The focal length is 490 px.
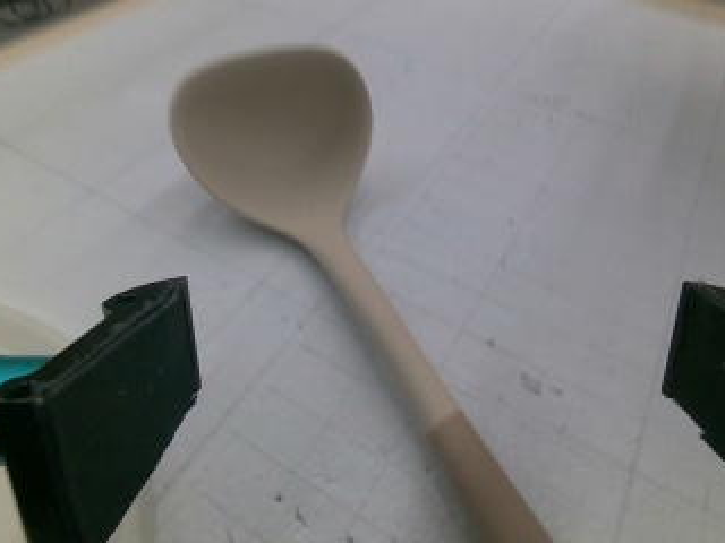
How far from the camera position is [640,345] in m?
0.191

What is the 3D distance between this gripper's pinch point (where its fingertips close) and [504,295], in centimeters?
10.2

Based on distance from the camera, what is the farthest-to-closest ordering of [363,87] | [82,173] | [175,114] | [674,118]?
1. [674,118]
2. [82,173]
3. [363,87]
4. [175,114]

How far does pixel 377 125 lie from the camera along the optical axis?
275 mm

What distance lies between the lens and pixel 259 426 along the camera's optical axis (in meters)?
0.167

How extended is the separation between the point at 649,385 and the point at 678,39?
31.1cm

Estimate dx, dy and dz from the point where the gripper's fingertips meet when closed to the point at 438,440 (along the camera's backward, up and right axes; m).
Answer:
(-0.048, -0.048, 0.011)

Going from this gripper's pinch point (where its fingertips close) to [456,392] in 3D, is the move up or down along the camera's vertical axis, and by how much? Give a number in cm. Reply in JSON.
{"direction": "down", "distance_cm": 3.6}

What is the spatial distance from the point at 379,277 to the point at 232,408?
78 millimetres

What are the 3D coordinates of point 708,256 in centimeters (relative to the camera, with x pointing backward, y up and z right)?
(-22.1, 0.7, 16.1)

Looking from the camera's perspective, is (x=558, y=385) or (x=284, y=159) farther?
(x=284, y=159)

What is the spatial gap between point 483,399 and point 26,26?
6.531ft

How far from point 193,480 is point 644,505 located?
14.4cm

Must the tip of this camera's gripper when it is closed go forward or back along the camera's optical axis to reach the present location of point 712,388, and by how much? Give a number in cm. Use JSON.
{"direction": "back", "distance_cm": 3.3}

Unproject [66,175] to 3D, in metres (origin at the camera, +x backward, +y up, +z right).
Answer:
(-0.243, 0.047, -0.143)

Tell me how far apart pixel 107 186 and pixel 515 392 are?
20.6cm

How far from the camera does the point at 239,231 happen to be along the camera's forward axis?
0.223 metres

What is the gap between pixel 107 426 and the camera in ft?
0.210

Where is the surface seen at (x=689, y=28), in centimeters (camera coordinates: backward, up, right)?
(-37.0, 19.0, 25.5)

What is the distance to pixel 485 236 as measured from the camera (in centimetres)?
22.5

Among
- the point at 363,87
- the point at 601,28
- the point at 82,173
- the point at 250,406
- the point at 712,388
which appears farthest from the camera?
the point at 601,28

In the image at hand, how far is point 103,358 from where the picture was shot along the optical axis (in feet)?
0.207

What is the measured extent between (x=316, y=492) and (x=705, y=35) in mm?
430

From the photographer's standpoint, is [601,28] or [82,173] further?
[601,28]

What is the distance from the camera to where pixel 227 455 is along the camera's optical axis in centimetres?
16.1

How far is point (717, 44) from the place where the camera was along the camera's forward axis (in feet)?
1.170

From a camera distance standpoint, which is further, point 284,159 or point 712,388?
point 284,159
